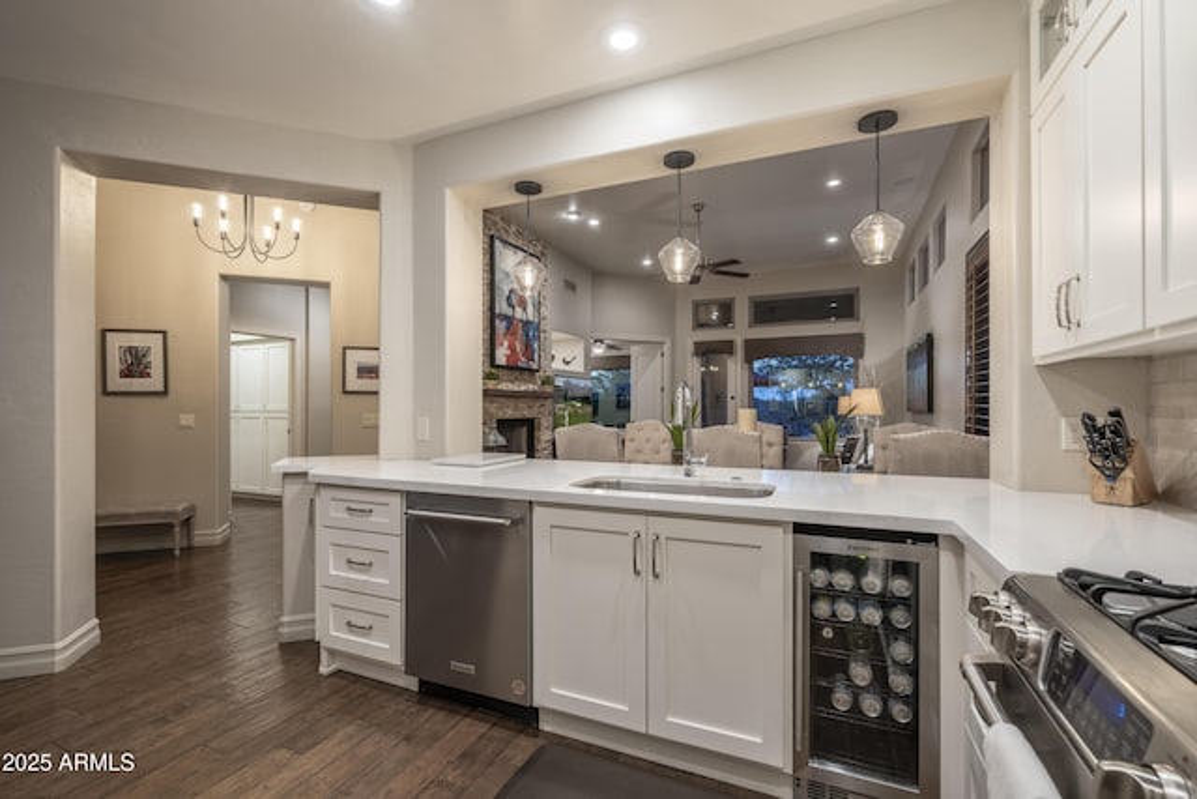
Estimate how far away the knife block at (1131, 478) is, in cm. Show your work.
Endpoints: (1089, 475), (1153, 475)
True span ~ 18.4 cm
Apparent span = 1153 - 1089 = 64 px
Focal length ~ 520 px
Depth = focal length * true span / apparent span = 520 * 18.4 / 64 = 149.5 cm
